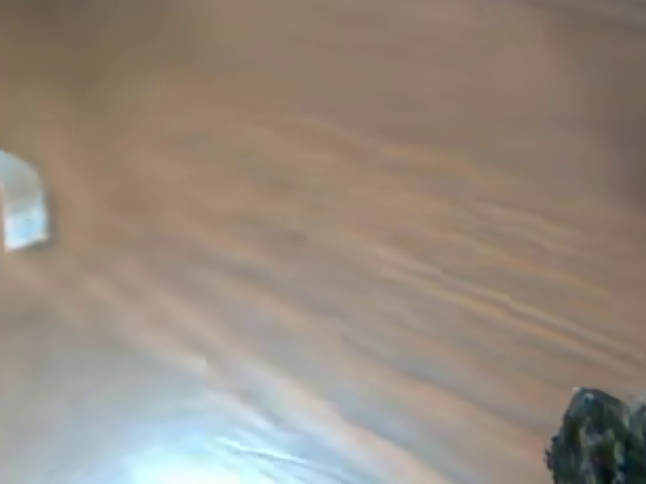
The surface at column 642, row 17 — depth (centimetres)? 27.2 cm.
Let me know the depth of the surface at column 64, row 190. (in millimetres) 325 mm.
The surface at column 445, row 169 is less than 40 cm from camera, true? Yes.
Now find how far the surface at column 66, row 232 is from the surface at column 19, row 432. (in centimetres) 10.0 cm.
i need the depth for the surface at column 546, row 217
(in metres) 0.270 m.
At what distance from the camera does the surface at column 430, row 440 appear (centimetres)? 26.8 cm.
